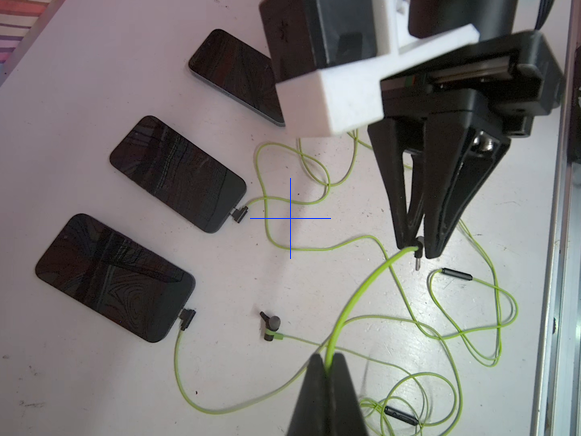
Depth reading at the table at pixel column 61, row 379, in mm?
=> 290
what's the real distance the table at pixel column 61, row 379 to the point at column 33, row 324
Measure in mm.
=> 60
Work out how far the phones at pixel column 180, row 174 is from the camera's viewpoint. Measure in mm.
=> 331
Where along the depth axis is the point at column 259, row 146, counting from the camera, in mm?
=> 345
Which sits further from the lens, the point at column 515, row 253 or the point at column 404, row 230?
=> point at column 515, row 253
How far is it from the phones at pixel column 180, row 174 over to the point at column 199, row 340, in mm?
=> 174
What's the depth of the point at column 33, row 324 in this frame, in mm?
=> 303
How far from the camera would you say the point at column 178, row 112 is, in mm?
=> 358
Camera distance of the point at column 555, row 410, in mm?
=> 263
